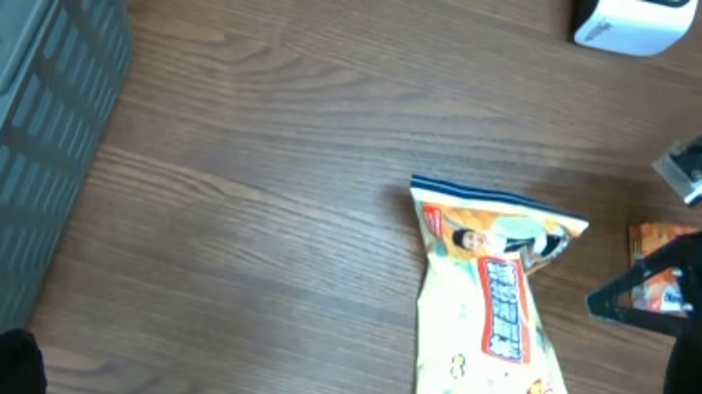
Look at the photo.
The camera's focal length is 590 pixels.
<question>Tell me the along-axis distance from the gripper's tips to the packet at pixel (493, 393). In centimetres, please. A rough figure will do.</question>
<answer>27</answer>
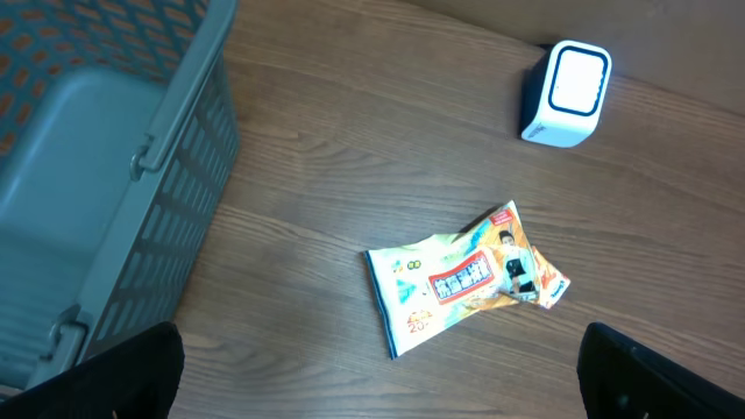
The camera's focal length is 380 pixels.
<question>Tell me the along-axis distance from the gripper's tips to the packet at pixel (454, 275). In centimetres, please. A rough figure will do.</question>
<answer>32</answer>
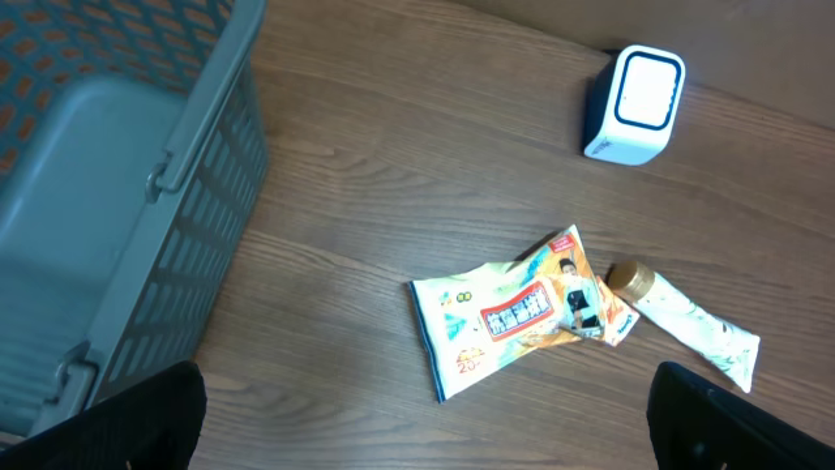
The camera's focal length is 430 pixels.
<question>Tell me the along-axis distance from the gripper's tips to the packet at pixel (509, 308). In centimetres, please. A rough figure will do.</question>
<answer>32</answer>
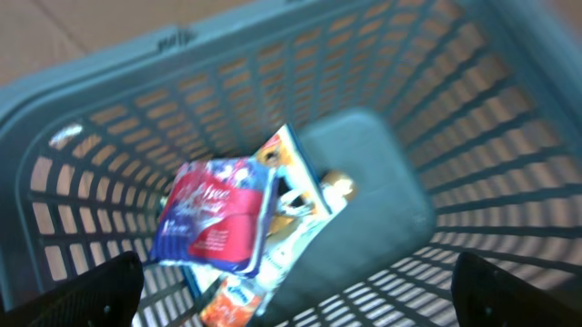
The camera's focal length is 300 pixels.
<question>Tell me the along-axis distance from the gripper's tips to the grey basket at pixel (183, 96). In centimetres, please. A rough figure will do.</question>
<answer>19</answer>
